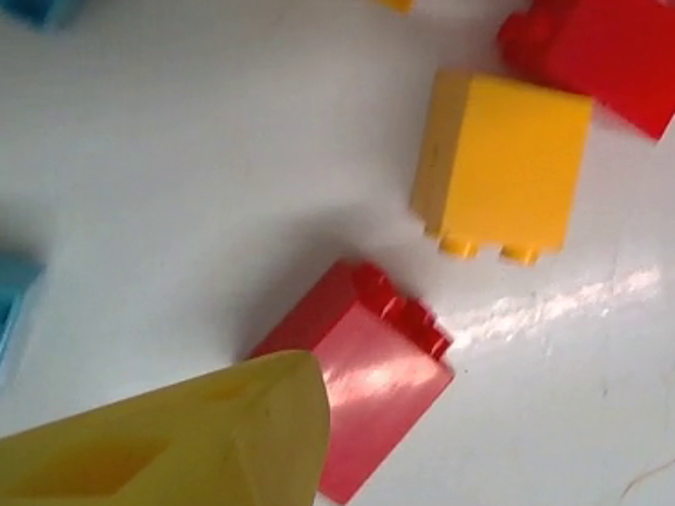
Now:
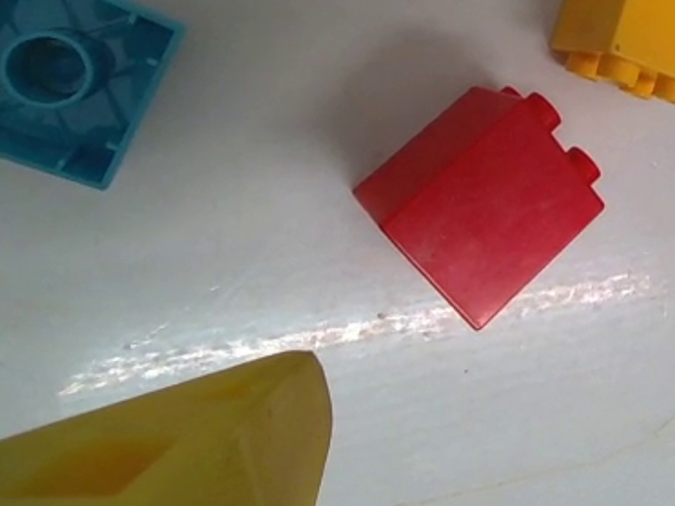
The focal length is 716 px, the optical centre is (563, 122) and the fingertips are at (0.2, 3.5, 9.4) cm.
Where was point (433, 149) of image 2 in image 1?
[290, 342]
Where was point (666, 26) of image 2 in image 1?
[496, 202]
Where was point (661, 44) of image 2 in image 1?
[493, 219]
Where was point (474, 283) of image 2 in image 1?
[332, 469]
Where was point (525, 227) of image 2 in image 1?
[375, 410]
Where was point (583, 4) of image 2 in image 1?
[426, 178]
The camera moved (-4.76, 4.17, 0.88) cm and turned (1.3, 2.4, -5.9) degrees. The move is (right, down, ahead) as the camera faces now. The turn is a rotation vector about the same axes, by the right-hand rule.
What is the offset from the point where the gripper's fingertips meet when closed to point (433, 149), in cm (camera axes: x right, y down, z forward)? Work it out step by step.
In image 1: (290, 342)
Lens distortion: small
Corrected for the turn = (290, 342) rotated by (-1.3, -2.4, 5.9) degrees = (230, 332)
Disparity in x = 230 − 433 = -203 px
Pixels from centre = 230 − 563 = -333 px
Depth = (focal length × move right − pixels from centre × move ahead) ÷ disparity = (716 × (-4.76) − (-333) × 0.88) ÷ (-203) = (-3408.16 − (-293.04)) ÷ (-203) = -3115.12 ÷ (-203) = 15.3 cm
Right of the camera = (x − centre x) × depth ÷ focal length = (433 − 563) × 15.3 ÷ 716 = -2.8 cm
Down from the camera = (y − centre y) × depth ÷ focal length = (149 − 122) × 15.3 ÷ 716 = 0.6 cm
From the fingertips = (right, down, depth) − fingertips = (-2.8, 0.6, 15.3) − (0.2, 3.5, 9.4) = (-3.0, -2.9, 5.9) cm
Between the fingers? no
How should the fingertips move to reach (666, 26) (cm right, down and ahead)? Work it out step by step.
In image 1: (496, 202)
Lens distortion: small
Corrected for the turn = (496, 202) rotated by (-1.3, -2.4, 5.9) degrees = (457, 210)
Disparity in x = 457 − 666 = -209 px
Pixels from centre = 457 − 563 = -106 px
Depth = (focal length × move right − pixels from centre × move ahead) ÷ disparity = (716 × (-4.76) − (-106) × 0.88) ÷ (-209) = (-3408.16 − (-93.28)) ÷ (-209) = -3314.88 ÷ (-209) = 15.9 cm
Right of the camera = (x − centre x) × depth ÷ focal length = (666 − 563) × 15.9 ÷ 716 = 2.3 cm
Down from the camera = (y − centre y) × depth ÷ focal length = (26 − 122) × 15.9 ÷ 716 = -2.1 cm
From the fingertips = (right, down, depth) − fingertips = (2.3, -2.1, 15.9) − (0.2, 3.5, 9.4) = (2.1, -5.6, 6.5) cm
Between the fingers? no
